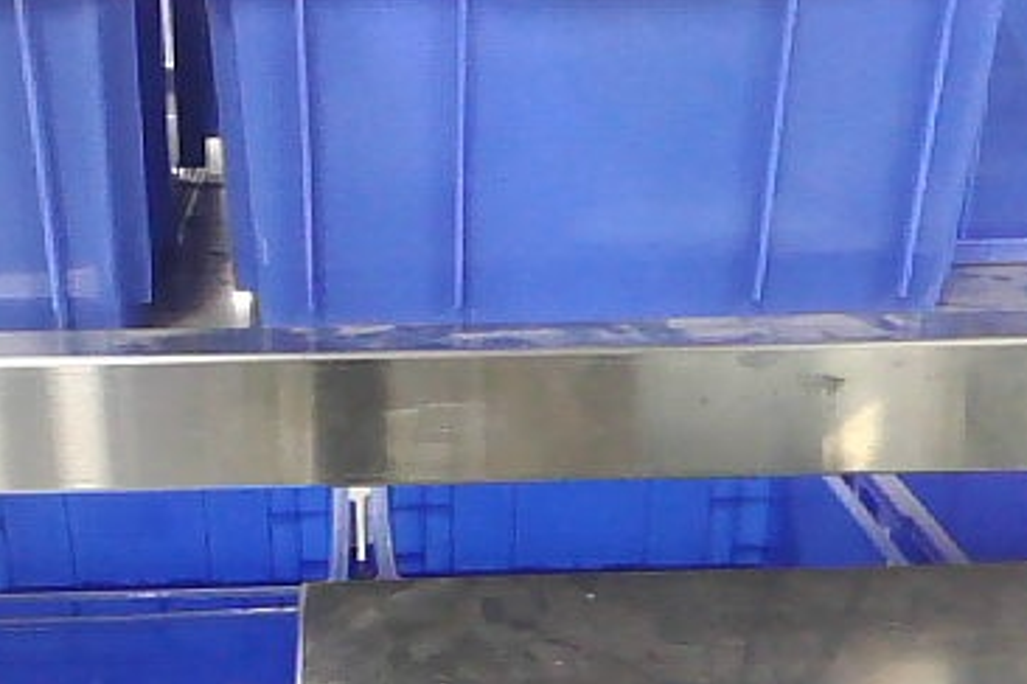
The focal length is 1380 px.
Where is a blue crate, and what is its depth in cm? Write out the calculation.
Position in the image: (486, 124)
Edge pixels: (221, 110), (982, 102)
Size in the image = √((982 - 221)² + (110 - 102)²) = 761 px
Real size ≈ 32.4 cm
Distance = focal length × real size / size in the image = 1380 × 32.4 / 761 = 58.8 cm
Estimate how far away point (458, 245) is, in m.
0.610
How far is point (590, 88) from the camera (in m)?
0.587
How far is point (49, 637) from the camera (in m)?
1.084
